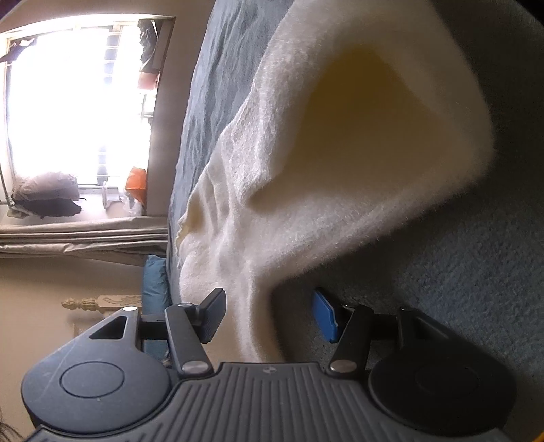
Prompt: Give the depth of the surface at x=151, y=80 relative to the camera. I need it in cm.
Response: 137.9 centimeters

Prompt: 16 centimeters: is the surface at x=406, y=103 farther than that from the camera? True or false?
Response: false

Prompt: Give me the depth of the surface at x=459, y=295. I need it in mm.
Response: 73 millimeters

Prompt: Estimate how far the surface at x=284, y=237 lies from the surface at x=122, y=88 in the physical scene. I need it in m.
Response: 2.216 meters

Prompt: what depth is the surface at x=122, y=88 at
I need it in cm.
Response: 155.4 centimeters

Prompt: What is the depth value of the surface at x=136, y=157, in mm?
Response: 1966 millimeters

